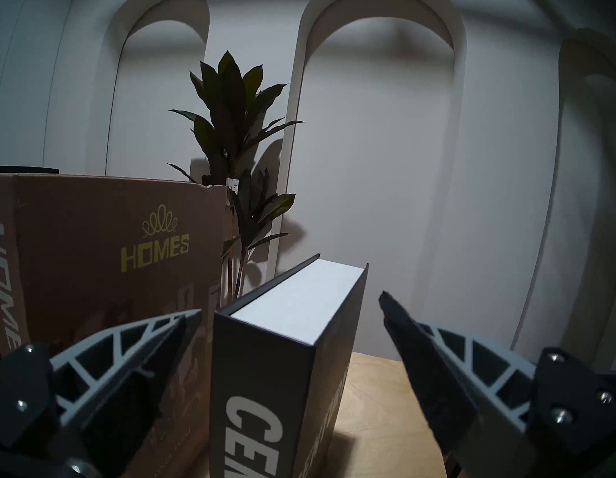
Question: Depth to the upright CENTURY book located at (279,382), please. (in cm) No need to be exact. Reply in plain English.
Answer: Close to 11 cm.

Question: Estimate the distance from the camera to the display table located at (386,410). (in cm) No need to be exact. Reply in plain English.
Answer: About 37 cm from the camera.

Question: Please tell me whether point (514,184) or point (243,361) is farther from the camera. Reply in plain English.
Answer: Point (514,184) is the more distant one.

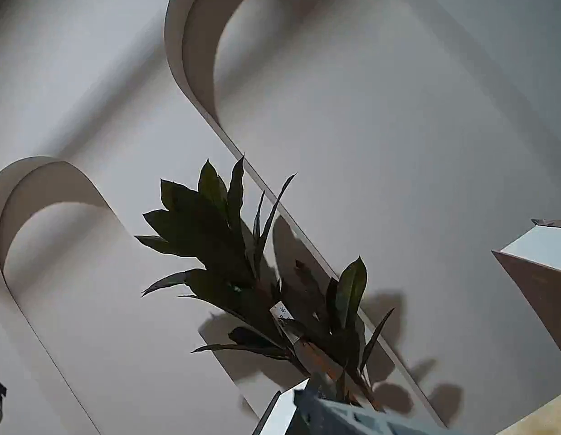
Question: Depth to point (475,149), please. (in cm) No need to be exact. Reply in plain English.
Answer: Close to 162 cm.

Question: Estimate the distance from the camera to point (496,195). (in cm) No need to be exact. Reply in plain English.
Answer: About 161 cm from the camera.

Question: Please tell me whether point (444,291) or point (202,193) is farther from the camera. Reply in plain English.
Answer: Point (444,291) is the more distant one.

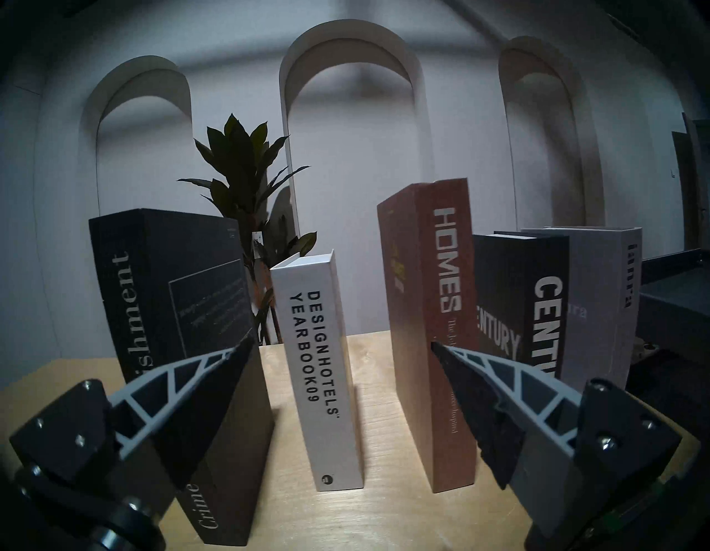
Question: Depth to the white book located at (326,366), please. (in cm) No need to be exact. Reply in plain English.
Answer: Close to 22 cm.

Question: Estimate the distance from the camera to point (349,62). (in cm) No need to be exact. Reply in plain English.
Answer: About 151 cm from the camera.

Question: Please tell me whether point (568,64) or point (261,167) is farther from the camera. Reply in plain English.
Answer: Point (568,64) is the more distant one.

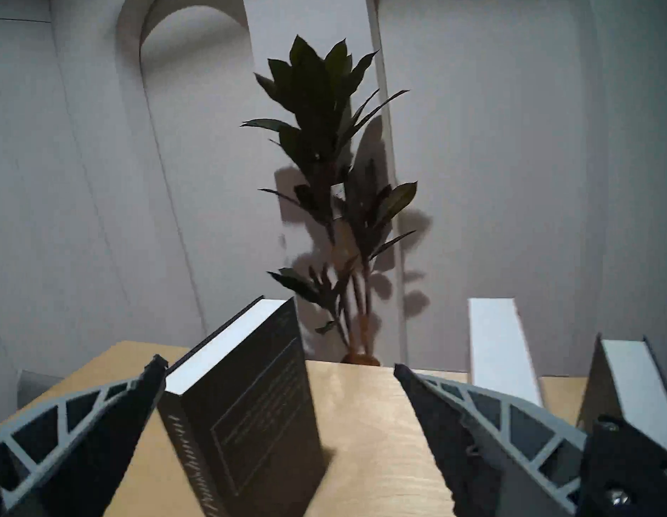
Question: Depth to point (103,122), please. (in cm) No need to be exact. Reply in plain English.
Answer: Close to 167 cm.

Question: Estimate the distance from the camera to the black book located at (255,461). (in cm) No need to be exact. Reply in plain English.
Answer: About 29 cm from the camera.

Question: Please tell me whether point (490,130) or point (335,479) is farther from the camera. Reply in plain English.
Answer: Point (490,130) is the more distant one.

